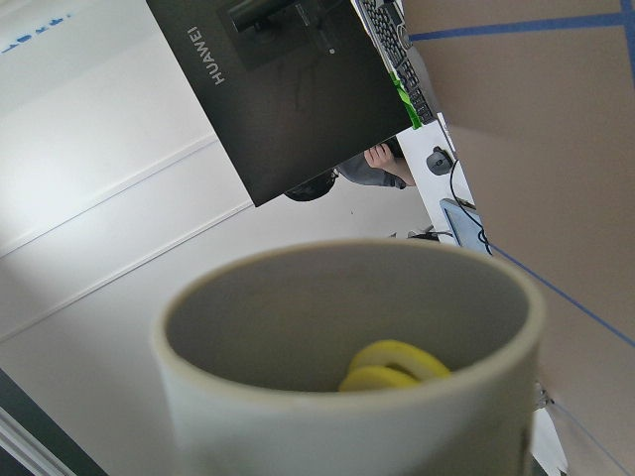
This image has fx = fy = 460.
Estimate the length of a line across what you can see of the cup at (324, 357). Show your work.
Actual size ~ 7.6 cm
Edges: (157, 357), (536, 357)
Size in pixels = 536 - 157 = 379 px
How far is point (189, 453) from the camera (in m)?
0.086
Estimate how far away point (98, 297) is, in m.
2.616
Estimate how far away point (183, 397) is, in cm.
8.2
